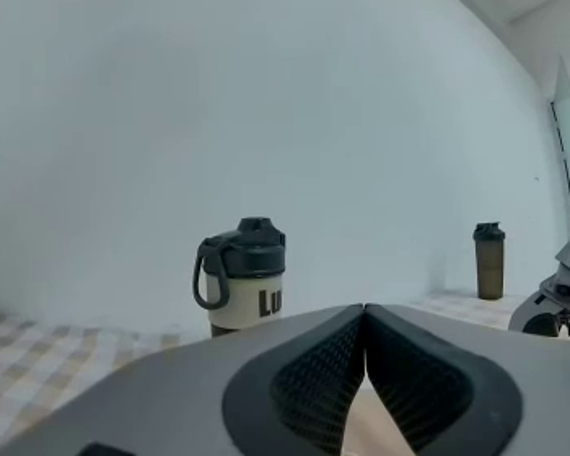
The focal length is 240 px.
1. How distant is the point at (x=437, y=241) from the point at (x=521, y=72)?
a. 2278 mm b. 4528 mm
a
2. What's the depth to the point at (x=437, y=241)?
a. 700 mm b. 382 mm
a
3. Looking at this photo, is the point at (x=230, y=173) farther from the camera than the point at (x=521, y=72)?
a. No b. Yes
a
